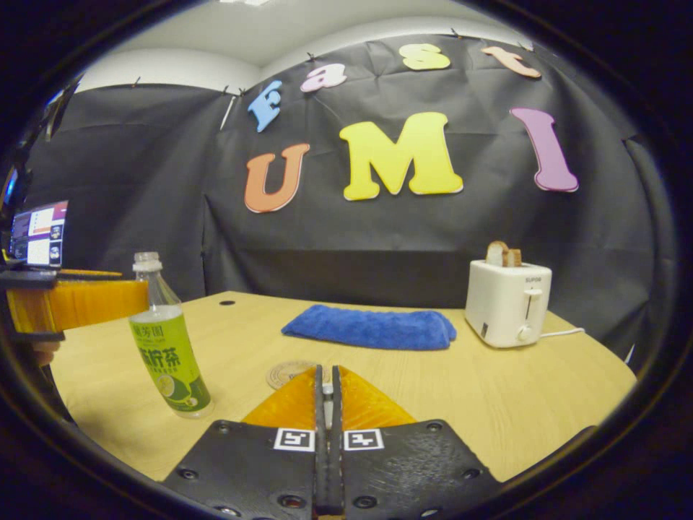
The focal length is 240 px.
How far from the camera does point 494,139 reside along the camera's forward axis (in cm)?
47.1

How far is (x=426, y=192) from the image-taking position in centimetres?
58.6

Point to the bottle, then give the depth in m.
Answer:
(169, 354), 0.152 m

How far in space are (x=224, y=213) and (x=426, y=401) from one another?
1105mm

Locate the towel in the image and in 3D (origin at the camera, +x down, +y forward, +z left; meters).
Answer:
(371, 328), at (0.163, 0.464, -0.054)

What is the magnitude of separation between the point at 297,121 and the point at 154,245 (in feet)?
3.03

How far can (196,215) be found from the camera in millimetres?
1017

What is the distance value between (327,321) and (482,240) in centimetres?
45.0

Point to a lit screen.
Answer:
(39, 233)

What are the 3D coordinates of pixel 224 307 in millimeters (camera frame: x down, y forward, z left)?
(181, 693, 412)

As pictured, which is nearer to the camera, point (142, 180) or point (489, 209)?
point (489, 209)

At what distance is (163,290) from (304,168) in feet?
2.42

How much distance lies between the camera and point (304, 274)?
0.78m

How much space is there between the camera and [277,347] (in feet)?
1.34

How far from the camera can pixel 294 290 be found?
811mm

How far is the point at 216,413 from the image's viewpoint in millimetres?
187

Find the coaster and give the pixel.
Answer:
(291,375)

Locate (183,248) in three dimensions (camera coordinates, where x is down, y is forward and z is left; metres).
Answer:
(-0.070, 0.960, 0.814)

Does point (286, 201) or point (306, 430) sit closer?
point (306, 430)

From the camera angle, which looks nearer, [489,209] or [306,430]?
[306,430]

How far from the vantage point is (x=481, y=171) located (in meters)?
0.50
